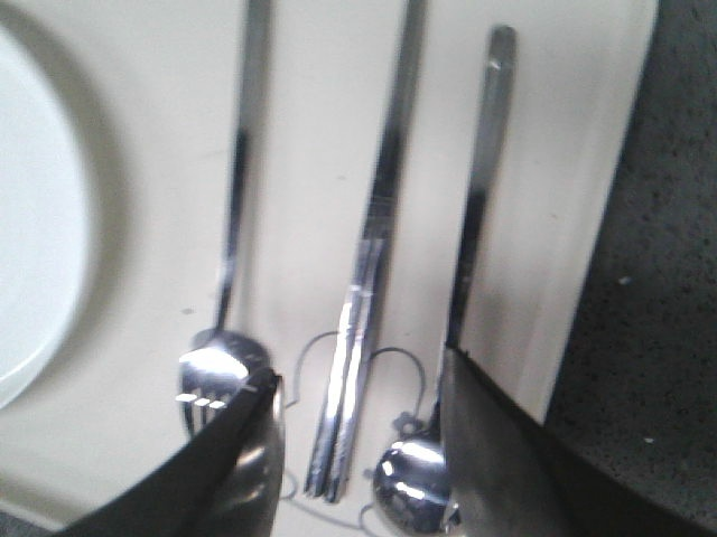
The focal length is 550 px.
Query: Give the depth of the point at (x=136, y=291) relative to the camera.
Result: About 8.6 in
Query: Give the depth of the point at (x=702, y=503) relative to the camera.
Result: About 7.5 in
Query: How much is the distance from the point at (x=702, y=503) to the point at (x=533, y=105)?
Result: About 5.9 in
Query: What depth would a depth sensor at the camera report for the point at (x=201, y=444)?
Result: About 3.3 in
Query: Estimate depth: the point at (x=533, y=105).
Result: About 7.6 in
Query: what depth is the point at (x=105, y=140) at
Result: About 8.6 in
Query: what is distance of the point at (x=337, y=480) to the camera
Result: About 8.1 in
Query: Depth to the point at (x=245, y=263), please.
Result: About 8.3 in
